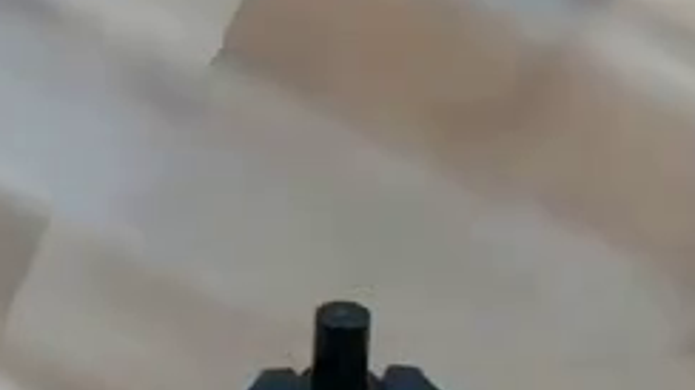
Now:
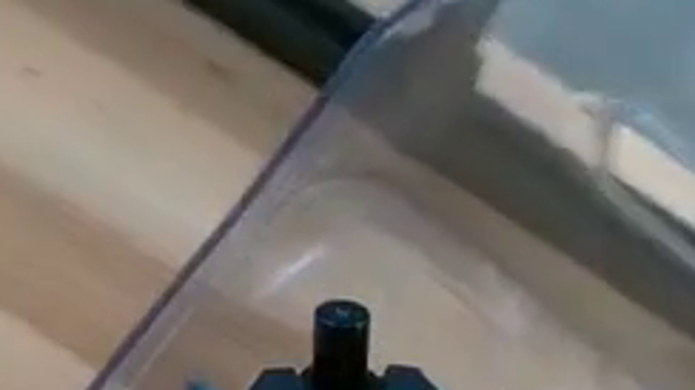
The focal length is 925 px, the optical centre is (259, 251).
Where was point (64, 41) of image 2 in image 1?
out of view
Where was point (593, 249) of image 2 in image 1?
out of view
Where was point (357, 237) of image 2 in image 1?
out of view
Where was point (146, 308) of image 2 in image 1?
out of view
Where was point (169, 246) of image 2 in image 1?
out of view
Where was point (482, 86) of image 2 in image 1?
out of view
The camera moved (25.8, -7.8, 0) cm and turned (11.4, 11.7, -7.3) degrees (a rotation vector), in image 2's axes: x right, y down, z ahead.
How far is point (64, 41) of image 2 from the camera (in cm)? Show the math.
Same point in image 1: out of view, so can't triangulate
Depth ≈ 25.3 cm
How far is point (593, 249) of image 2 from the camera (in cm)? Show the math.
Same point in image 1: out of view, so can't triangulate
Depth ≈ 27.4 cm
